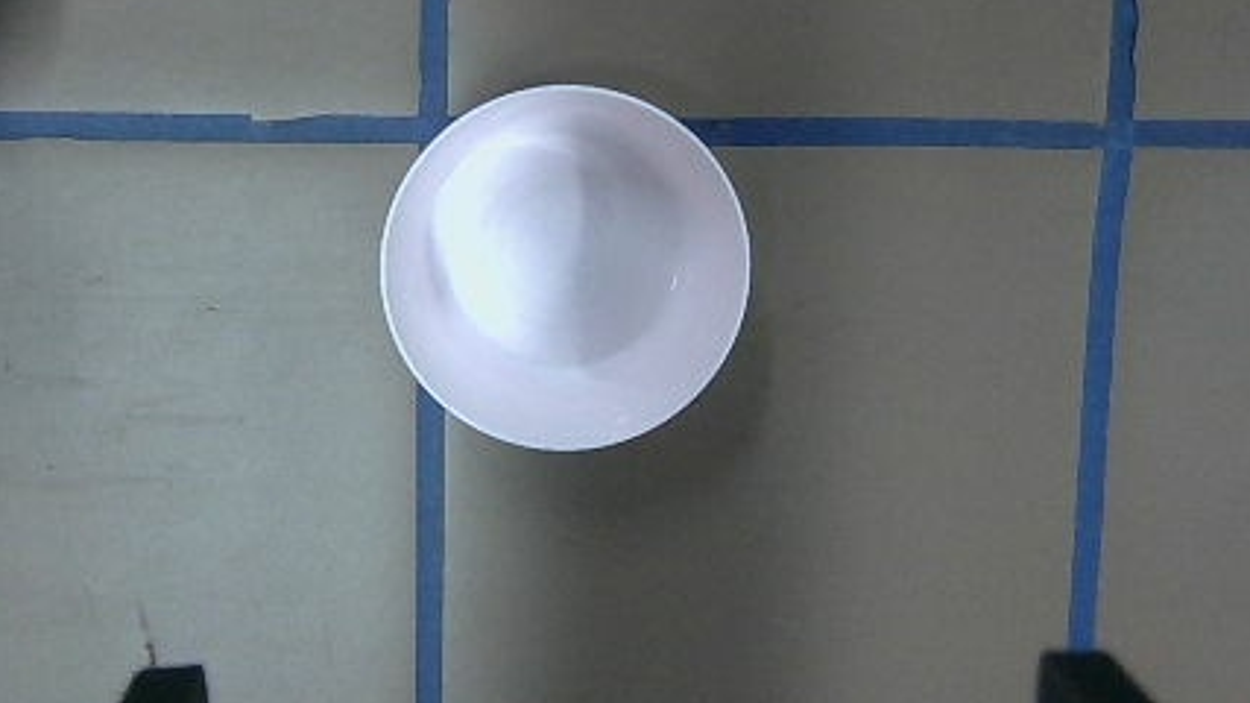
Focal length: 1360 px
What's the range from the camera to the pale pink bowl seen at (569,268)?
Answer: I'd say 18.6 inches.
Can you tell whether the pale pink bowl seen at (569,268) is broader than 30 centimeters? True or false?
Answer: False
